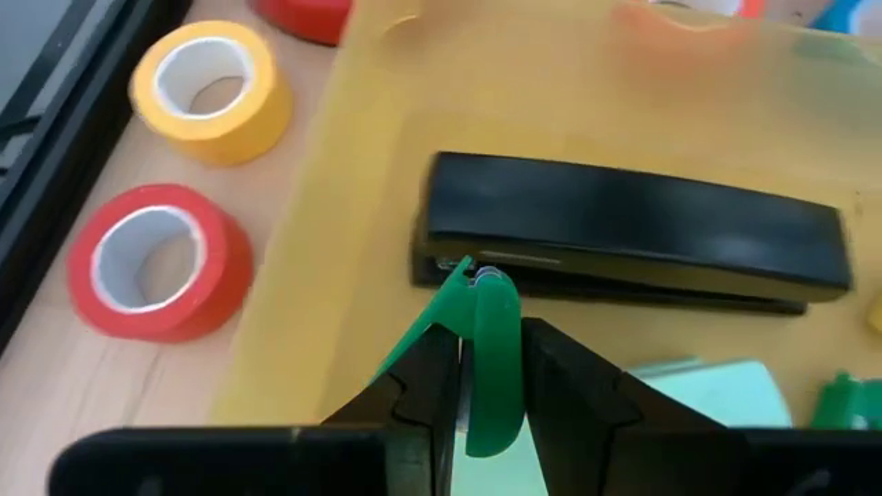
How much distance lies between the black stapler at [627, 241] and the yellow tray at [372, 207], point to point? A rough figure will do. Tell me briefly.
=> It comes to 10 cm.
Say which is nearer to the lens: the black stapler at [627, 241] or the yellow tray at [372, 207]. Tell me briefly.
=> The black stapler, it seems.
The length of the black stapler at [627, 241] is what? A rough figure will do. Tell me briefly.
=> around 13 cm
